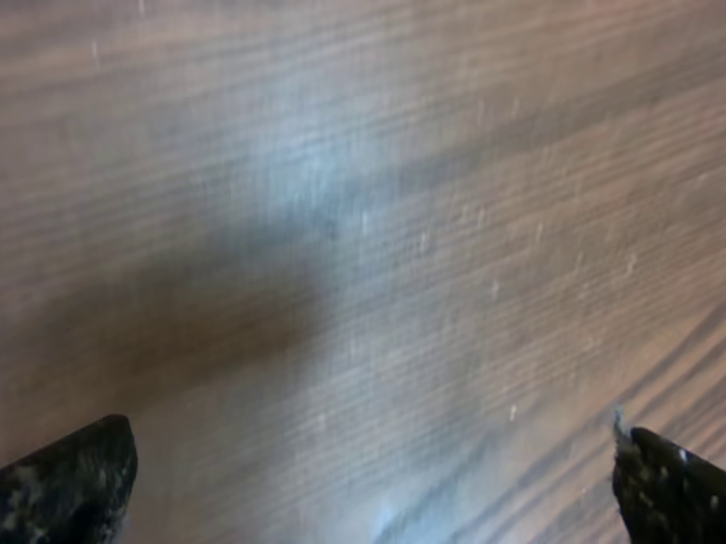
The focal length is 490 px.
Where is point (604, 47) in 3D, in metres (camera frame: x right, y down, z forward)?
(0.084, -0.078, 0.167)

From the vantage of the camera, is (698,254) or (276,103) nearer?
(276,103)

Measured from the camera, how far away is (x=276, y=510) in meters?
0.146

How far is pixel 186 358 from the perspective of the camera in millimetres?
141

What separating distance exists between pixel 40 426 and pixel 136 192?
6.8 centimetres

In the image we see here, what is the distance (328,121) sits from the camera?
148 millimetres

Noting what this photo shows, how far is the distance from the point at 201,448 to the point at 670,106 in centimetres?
19.5

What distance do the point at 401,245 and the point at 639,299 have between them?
0.090 metres

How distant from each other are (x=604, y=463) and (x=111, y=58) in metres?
0.201

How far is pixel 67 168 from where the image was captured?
0.134 metres

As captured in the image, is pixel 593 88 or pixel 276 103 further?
pixel 593 88

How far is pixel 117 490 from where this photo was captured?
0.298 ft

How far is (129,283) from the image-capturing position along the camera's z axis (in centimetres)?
13.8

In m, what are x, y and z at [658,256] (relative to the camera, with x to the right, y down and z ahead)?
(0.107, -0.006, 0.172)

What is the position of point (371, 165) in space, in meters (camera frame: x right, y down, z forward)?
(0.003, -0.033, 0.151)

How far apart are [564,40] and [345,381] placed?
13.5 centimetres

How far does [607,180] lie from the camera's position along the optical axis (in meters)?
0.168

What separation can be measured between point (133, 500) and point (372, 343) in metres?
0.080

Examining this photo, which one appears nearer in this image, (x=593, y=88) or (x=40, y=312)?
(x=40, y=312)

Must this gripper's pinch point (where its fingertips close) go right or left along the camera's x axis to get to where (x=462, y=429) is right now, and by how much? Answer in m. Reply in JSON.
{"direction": "right", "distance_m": 0.029}

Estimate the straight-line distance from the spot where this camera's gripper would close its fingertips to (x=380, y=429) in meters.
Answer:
0.059

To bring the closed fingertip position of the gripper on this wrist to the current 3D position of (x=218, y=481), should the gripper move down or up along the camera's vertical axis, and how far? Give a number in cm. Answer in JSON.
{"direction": "down", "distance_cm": 2.7}

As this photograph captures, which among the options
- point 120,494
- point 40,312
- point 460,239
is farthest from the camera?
point 460,239

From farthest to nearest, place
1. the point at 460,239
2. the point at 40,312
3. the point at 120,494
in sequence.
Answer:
the point at 460,239 → the point at 40,312 → the point at 120,494

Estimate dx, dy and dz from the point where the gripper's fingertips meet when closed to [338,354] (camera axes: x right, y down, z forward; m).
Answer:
(-0.010, -0.009, 0.054)

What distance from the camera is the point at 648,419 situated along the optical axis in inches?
6.78

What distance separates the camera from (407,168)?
0.153m
